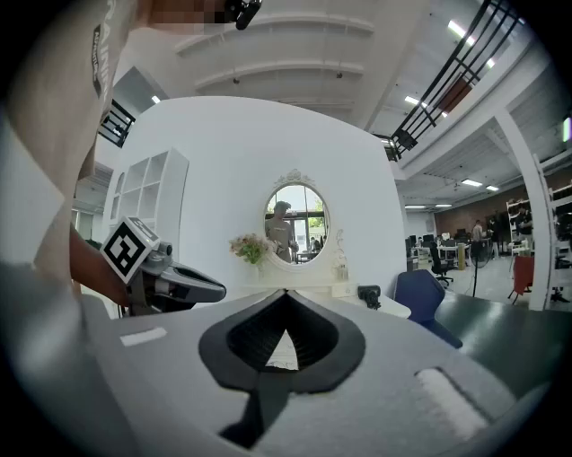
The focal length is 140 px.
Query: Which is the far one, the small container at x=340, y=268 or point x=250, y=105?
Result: Point x=250, y=105 is further.
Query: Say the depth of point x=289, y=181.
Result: The camera is 92.5 cm from point x=289, y=181.
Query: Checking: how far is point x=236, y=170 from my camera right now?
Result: It's about 101.1 cm away.
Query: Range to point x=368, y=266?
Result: It's roughly 88.3 cm from the lens.
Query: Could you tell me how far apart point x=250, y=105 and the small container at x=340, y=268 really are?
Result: Roughly 172.2 cm in a straight line.
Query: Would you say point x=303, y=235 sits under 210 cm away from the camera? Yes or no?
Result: yes
